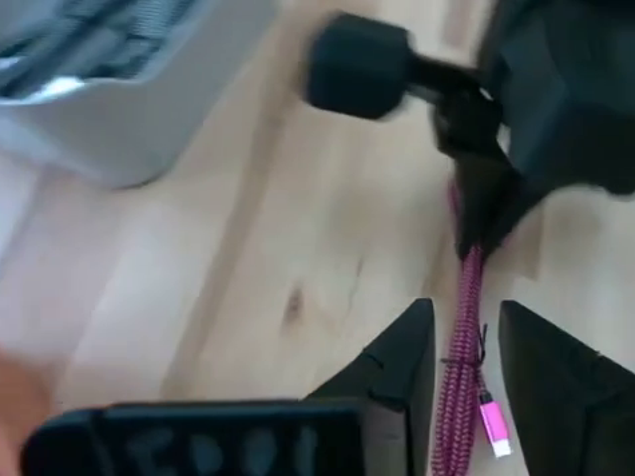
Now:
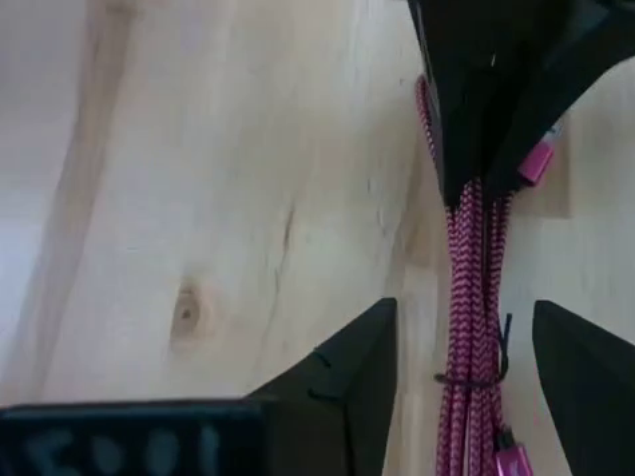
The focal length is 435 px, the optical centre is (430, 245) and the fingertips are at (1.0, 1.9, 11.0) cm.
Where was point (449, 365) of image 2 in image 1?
[451, 352]
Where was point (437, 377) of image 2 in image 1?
[442, 360]
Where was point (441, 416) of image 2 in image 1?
[443, 382]
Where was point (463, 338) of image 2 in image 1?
[461, 336]
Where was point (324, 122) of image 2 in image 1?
[389, 201]
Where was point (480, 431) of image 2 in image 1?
[466, 392]
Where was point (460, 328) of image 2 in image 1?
[460, 330]
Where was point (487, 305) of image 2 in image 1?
[477, 319]
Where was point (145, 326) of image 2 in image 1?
[267, 314]
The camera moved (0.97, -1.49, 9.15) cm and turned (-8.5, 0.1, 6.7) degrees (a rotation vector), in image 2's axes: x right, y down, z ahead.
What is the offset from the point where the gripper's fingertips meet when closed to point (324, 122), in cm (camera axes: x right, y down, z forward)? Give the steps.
Match in image 1: (389, 201)
Lens distortion: small
With the camera's turn undone = (389, 201) rotated by (8.5, -0.1, -6.7) degrees = (378, 140)
Parallax in x = 378 - 324 = 54 px
Pixels from centre = 378 - 430 = -52 px
Depth = (focal length * move right - pixels from centre * move ahead) / parallax = (435 * 0.97 - (-52) * 9.15) / 54 = (421.95 - (-475.8)) / 54 = 897.75 / 54 = 16.6 cm
Right of the camera = (x - centre x) * depth / focal length = (324 - 430) * 16.6 / 435 = -4.0 cm
Down from the camera = (y - centre y) * depth / focal length = (122 - 245) * 16.6 / 435 = -4.7 cm
From the fingertips = (right, down, depth) - fingertips = (-4.0, -4.7, 16.6) - (1.0, 1.9, 11.0) = (-5.0, -6.6, 5.6) cm
Would the fingertips close on that exact spot? no
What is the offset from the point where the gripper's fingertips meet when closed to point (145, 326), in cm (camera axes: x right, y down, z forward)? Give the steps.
Match in image 1: (267, 314)
Lens distortion: small
With the camera's turn undone = (267, 314) rotated by (8.5, -0.1, -6.7) degrees = (274, 267)
Parallax in x = 274 - 145 = 129 px
Pixels from centre = 274 - 430 = -156 px
Depth = (focal length * move right - pixels from centre * move ahead) / parallax = (435 * 0.97 - (-156) * 9.15) / 129 = (421.95 - (-1427.4)) / 129 = 1849.35 / 129 = 14.3 cm
Right of the camera = (x - centre x) * depth / focal length = (145 - 430) * 14.3 / 435 = -9.4 cm
Down from the camera = (y - centre y) * depth / focal length = (326 - 245) * 14.3 / 435 = 2.7 cm
From the fingertips = (right, down, depth) - fingertips = (-9.4, 2.7, 14.3) - (1.0, 1.9, 11.0) = (-10.4, 0.8, 3.3) cm
Would the fingertips close on that exact spot? no
